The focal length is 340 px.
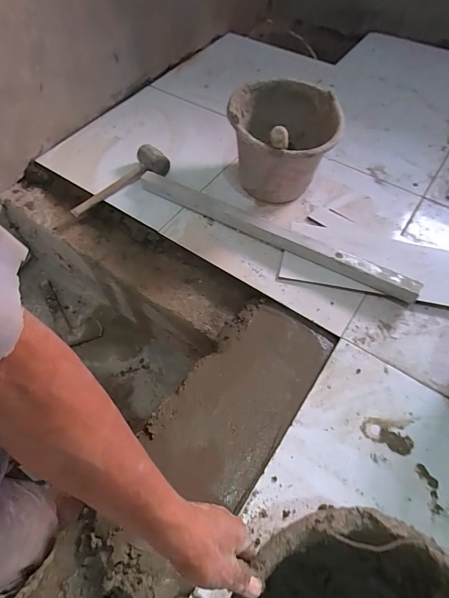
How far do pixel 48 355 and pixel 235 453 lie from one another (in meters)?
0.440

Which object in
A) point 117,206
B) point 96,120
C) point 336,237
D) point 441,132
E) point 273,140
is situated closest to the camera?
point 273,140

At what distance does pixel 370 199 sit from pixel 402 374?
0.486 metres

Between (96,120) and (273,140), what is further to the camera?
(96,120)

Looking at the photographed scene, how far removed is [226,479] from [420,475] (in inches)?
12.97

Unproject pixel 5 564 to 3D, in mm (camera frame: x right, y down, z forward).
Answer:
(-327, 398, 509)

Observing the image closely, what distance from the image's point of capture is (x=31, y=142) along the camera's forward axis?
995mm

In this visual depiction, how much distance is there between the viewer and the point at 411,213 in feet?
2.894

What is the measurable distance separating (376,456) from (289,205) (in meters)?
0.615

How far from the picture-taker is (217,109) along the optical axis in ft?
3.827

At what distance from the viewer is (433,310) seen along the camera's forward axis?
0.736m

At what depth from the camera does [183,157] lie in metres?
1.128

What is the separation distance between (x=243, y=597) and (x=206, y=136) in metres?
1.140

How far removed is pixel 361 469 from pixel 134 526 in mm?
436

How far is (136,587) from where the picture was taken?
513 millimetres

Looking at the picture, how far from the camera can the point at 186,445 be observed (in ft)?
2.017

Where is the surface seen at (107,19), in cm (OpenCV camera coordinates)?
(-35.8, -85.7, 104.3)

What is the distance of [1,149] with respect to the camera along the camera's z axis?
3.014 ft

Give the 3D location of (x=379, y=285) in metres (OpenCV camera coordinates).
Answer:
(0.330, -0.028, 0.725)

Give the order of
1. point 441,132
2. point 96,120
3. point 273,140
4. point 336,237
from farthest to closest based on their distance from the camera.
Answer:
point 96,120 > point 441,132 > point 336,237 > point 273,140

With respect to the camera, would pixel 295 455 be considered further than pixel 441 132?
No

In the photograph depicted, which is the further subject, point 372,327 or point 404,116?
point 404,116

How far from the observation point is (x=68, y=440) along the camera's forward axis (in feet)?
0.862
